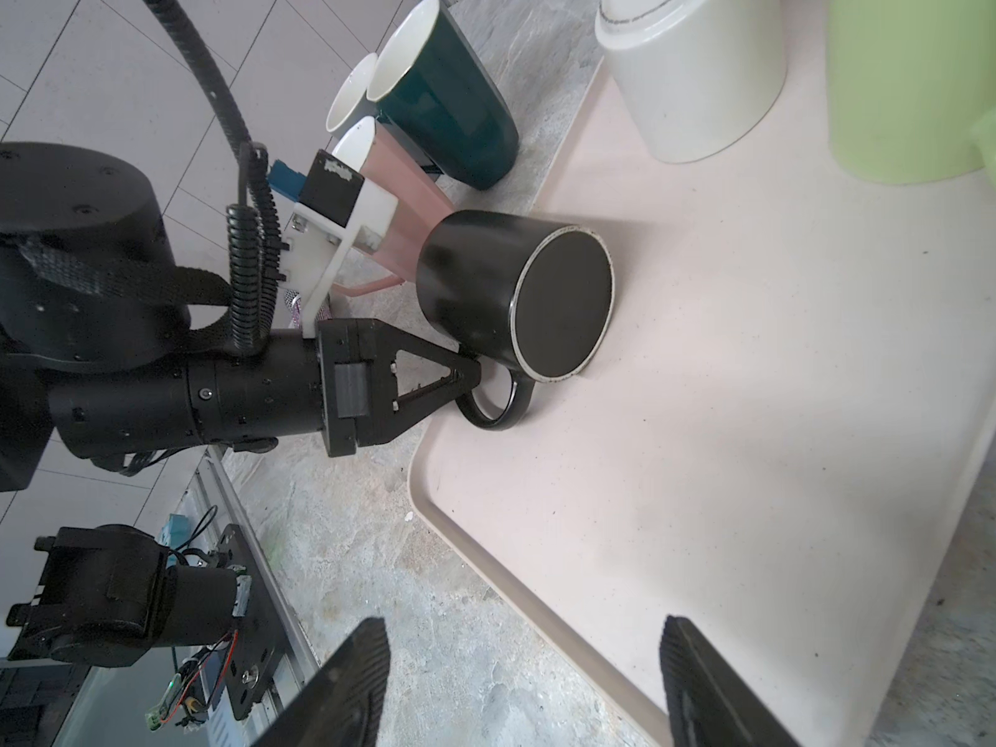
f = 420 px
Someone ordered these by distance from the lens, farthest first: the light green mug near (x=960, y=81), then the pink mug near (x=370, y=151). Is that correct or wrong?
wrong

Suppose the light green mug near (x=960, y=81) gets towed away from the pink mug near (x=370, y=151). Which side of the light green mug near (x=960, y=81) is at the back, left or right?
left

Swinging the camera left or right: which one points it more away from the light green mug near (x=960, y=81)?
left

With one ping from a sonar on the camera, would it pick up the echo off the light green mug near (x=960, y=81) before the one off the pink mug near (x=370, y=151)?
yes

